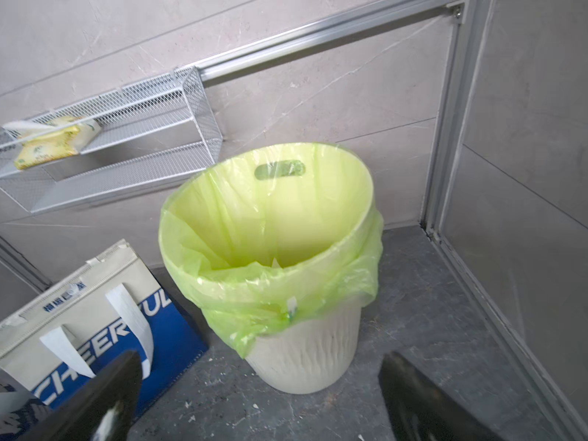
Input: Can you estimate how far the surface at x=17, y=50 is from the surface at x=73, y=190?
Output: 242 mm
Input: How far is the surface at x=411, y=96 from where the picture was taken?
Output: 485 mm
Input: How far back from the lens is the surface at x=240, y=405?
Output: 400 mm
